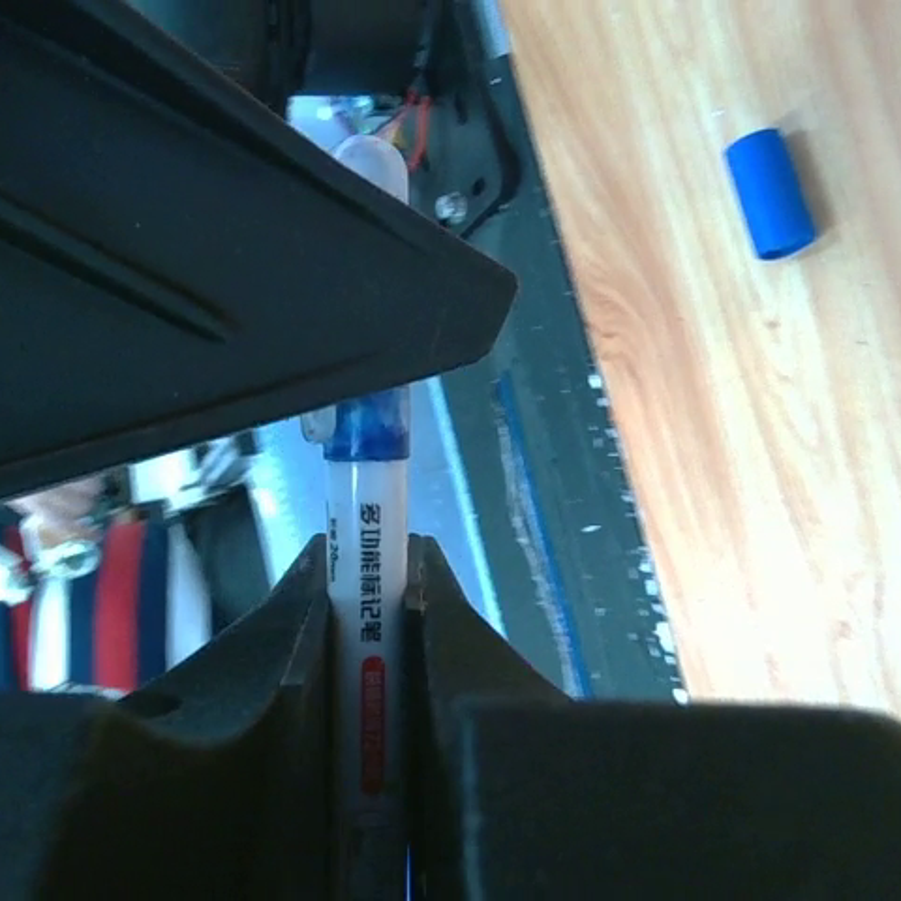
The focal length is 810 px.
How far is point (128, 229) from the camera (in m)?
0.087
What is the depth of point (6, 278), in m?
0.083
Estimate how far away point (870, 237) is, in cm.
19.7
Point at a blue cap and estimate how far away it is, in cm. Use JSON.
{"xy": [764, 173], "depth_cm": 20.7}
